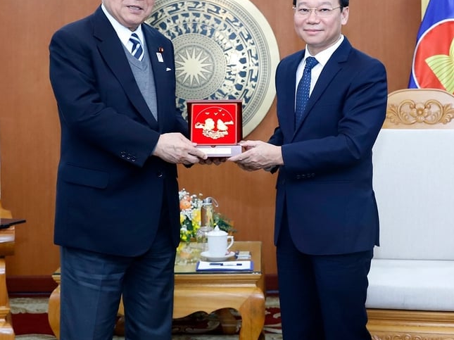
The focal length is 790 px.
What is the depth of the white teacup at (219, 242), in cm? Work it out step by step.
Edge pixels: (218, 226), (211, 258)
Real size ≈ 13.5 cm
Size in the image = √((218 - 211)² + (258 - 226)²) = 33 px
Distance = focal length · real size / size in the image = 790 · 13.5 / 33 = 323.2 cm
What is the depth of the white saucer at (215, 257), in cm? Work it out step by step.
Edge pixels: (200, 256), (234, 256)
Real size ≈ 14.4 cm
Size in the image = 234 - 200 = 34 px
Distance = focal length · real size / size in the image = 790 · 14.4 / 34 = 334.6 cm
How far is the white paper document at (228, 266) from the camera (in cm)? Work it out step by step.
Edge pixels: (196, 266), (253, 266)
Real size ≈ 22.9 cm
Size in the image = 253 - 196 = 57 px
Distance = focal length · real size / size in the image = 790 · 22.9 / 57 = 317.4 cm
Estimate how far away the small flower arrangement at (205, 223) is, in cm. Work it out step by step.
Edge pixels: (180, 230), (236, 230)
Real size ≈ 25.7 cm
Size in the image = 236 - 180 = 56 px
Distance = focal length · real size / size in the image = 790 · 25.7 / 56 = 362.6 cm
